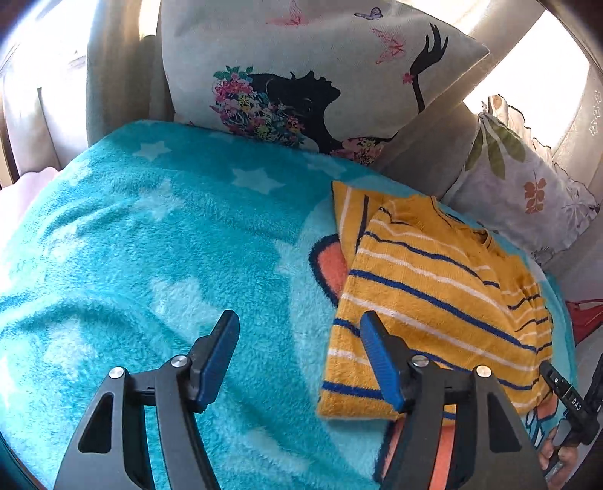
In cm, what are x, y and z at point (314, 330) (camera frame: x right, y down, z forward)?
(1.1, 5.5, 16.1)

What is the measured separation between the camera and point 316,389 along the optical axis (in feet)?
0.439

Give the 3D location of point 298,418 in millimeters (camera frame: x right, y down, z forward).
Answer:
(-1, 104, 119)

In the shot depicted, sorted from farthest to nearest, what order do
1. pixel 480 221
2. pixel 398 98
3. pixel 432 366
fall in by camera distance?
pixel 480 221
pixel 398 98
pixel 432 366

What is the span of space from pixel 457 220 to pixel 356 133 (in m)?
0.212

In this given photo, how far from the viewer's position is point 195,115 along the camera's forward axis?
264mm

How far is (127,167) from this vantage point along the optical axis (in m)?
0.205

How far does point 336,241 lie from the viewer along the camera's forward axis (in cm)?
21.8

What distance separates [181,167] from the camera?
9.05 inches

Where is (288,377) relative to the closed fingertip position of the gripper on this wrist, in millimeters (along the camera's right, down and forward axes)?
(-7, 45, 4)

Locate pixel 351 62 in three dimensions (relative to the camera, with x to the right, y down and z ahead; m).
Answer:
(0.050, -0.187, 0.166)

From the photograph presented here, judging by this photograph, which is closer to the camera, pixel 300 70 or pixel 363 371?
pixel 363 371

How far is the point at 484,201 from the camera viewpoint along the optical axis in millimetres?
308

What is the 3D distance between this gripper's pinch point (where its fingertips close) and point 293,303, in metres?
0.039

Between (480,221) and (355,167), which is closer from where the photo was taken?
(355,167)

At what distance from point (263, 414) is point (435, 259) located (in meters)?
0.176

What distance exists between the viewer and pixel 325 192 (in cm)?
26.1

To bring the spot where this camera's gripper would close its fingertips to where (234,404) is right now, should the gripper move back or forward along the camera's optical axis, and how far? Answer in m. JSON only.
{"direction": "back", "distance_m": 0.023}

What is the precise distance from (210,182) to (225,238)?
0.223 feet

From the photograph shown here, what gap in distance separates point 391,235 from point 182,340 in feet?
0.605

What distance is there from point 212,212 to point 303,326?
5.02 inches

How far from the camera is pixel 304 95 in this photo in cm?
20.9

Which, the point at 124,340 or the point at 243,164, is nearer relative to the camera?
the point at 124,340

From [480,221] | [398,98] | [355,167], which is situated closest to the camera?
[398,98]

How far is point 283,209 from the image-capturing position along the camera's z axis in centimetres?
22.4

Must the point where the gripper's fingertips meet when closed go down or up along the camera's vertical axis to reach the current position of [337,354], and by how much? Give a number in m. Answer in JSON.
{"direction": "down", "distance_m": 0.025}

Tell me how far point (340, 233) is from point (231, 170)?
14.4 cm
